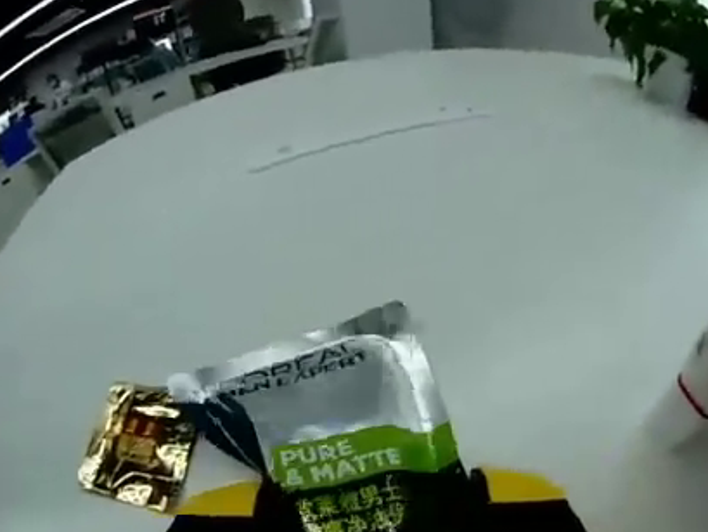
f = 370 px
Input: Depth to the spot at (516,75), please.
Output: 0.602 m
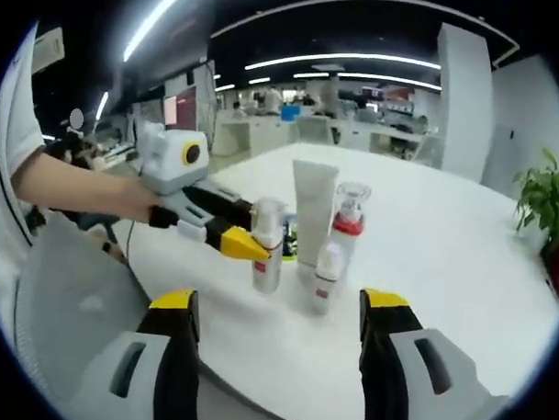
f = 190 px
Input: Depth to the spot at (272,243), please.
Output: 0.186 m
